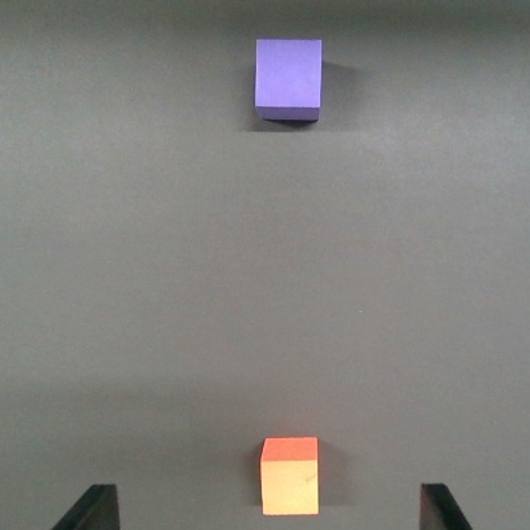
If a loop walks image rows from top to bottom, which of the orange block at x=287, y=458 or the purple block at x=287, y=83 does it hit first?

the purple block

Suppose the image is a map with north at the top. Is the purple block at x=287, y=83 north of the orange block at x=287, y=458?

yes

